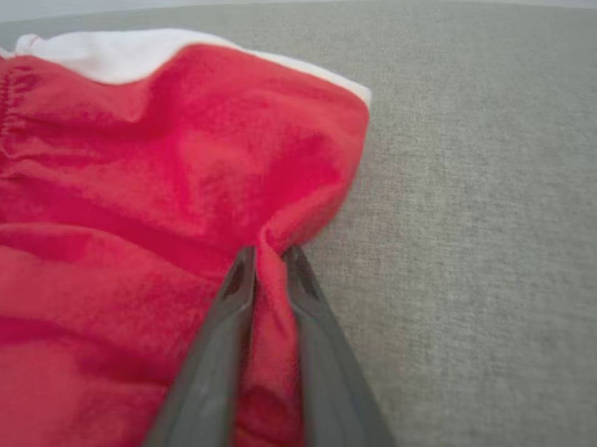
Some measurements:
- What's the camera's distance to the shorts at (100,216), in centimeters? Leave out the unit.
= 10.7
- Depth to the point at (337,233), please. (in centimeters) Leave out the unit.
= 10.9
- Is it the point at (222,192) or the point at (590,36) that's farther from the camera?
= point at (590,36)
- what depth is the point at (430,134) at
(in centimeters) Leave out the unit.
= 13.2
